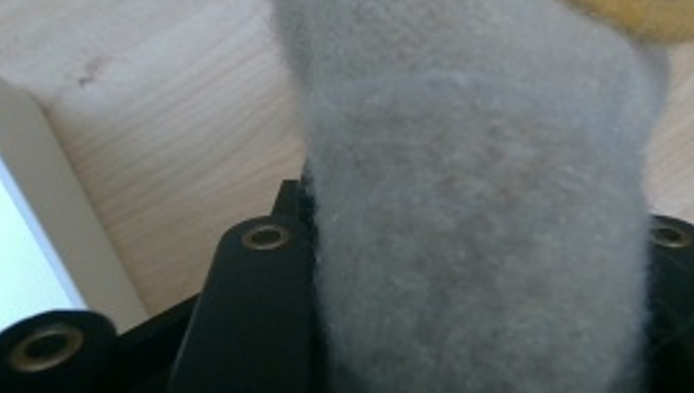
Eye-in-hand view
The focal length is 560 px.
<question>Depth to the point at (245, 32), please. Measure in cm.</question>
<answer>25.3 centimetres.</answer>
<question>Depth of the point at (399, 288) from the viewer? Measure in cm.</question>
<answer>6.4 centimetres.</answer>
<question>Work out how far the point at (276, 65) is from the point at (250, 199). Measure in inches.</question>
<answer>2.4 inches.</answer>
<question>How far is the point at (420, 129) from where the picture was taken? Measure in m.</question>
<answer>0.066 metres.</answer>
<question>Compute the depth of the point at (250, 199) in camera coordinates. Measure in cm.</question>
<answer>24.8 centimetres.</answer>
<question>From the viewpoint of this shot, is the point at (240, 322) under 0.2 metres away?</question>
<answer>Yes.</answer>
